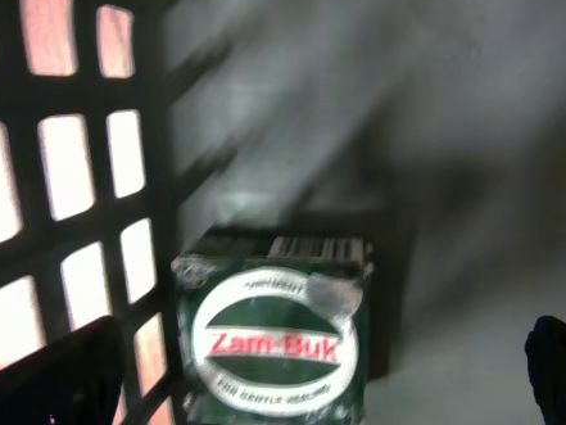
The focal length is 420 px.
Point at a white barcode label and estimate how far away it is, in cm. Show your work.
Pixel: (289, 247)
Opposite edges: (273, 246), (364, 251)
Size in pixels = sqrt((364 - 273)^2 + (251 - 246)^2) = 91 px
True size: about 3.1 cm
Depth = focal length * true size / size in pixels = 420 * 3.1 / 91 = 14.3 cm
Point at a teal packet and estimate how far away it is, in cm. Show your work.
Pixel: (272, 289)
Opposite edges: (180, 326), (367, 334)
Size in pixels = sqrt((367 - 180)^2 + (334 - 326)^2) = 187 px
True size: about 6.1 cm
Depth = focal length * true size / size in pixels = 420 * 6.1 / 187 = 13.7 cm
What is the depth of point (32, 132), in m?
0.096
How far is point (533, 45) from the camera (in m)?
0.133
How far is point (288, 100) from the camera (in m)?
0.145
